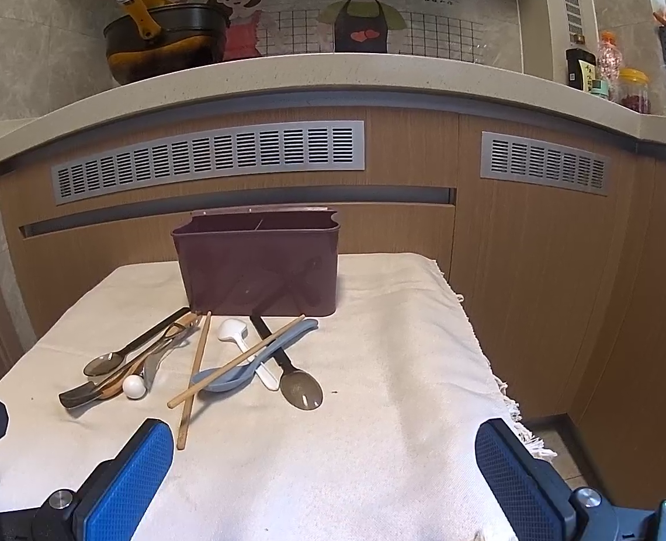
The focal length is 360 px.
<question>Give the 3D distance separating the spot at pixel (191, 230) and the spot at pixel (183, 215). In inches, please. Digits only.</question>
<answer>7.4</answer>
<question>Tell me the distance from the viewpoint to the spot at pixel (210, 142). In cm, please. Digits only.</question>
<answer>53.2</answer>
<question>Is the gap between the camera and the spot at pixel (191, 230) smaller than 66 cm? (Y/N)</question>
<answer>Y.</answer>
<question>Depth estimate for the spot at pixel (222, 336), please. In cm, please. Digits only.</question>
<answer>36.2</answer>
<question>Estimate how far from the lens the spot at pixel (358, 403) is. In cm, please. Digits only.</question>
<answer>27.2</answer>
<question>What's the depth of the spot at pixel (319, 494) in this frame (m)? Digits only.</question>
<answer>0.192</answer>
